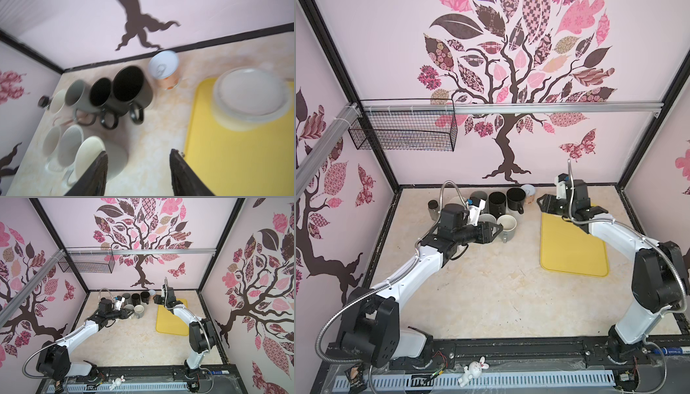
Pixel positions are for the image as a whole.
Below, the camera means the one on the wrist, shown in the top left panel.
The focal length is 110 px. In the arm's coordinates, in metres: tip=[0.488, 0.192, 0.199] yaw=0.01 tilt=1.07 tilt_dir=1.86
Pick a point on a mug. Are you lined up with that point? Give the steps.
Mug: at (141, 93)
Going straight down, the gripper lands at: (175, 159)
Error right in the image ≈ -0.030 m
Error up in the image ≈ 0.108 m
Image right, in the arm's axes = (cos(yaw), sin(yaw)) = (cos(0.01), sin(0.01)) = (1.000, 0.010)
Image up, in the arm's axes = (-sin(yaw), cos(yaw)) = (-0.010, 1.000)
Move = error right · image right + error up · image up = -0.030 · (1.000, 0.010) + 0.108 · (-0.010, 1.000) = (-0.031, 0.108) m
New position = tip + move = (0.488, 0.192) + (-0.031, 0.108) = (0.457, 0.300) m
Distance to move = √((-0.031)² + 0.108²) = 0.112 m
Lined up (within 0.02 m)? 0.112 ≥ 0.02, so no
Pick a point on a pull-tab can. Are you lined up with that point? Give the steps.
Pull-tab can: at (163, 66)
Going straight down, the gripper lands at: (175, 159)
Error right in the image ≈ 0.018 m (measured in the arm's xy plane; from this camera angle, the point appears left of the landing spot)
Error up in the image ≈ 0.183 m
Image right, in the arm's axes = (cos(yaw), sin(yaw)) = (cos(0.01), sin(0.01)) = (1.000, 0.010)
Image up, in the arm's axes = (-sin(yaw), cos(yaw)) = (-0.010, 1.000)
Move = error right · image right + error up · image up = 0.018 · (1.000, 0.010) + 0.183 · (-0.010, 1.000) = (0.016, 0.183) m
New position = tip + move = (0.488, 0.192) + (0.016, 0.183) = (0.504, 0.375) m
Distance to move = √(0.016² + 0.183²) = 0.184 m
Lined up (within 0.02 m)? 0.184 ≥ 0.02, so no
